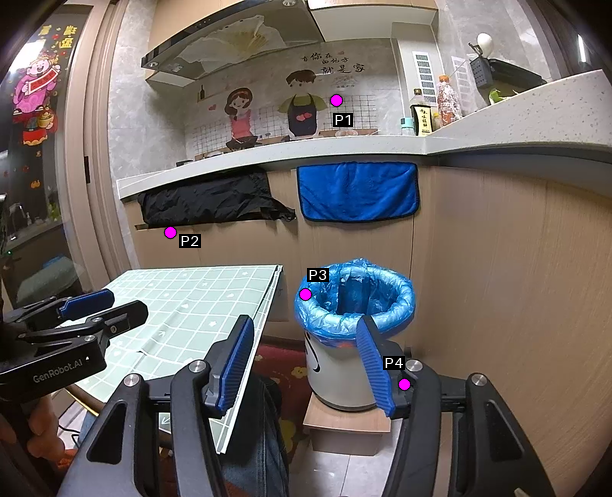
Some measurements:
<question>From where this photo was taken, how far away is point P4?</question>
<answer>7.1cm</answer>
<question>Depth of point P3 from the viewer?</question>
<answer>47.1cm</answer>
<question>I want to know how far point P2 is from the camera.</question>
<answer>89.4cm</answer>
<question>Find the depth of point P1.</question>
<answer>100.4cm</answer>
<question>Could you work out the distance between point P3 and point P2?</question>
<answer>74.0cm</answer>
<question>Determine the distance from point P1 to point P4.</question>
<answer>127.3cm</answer>
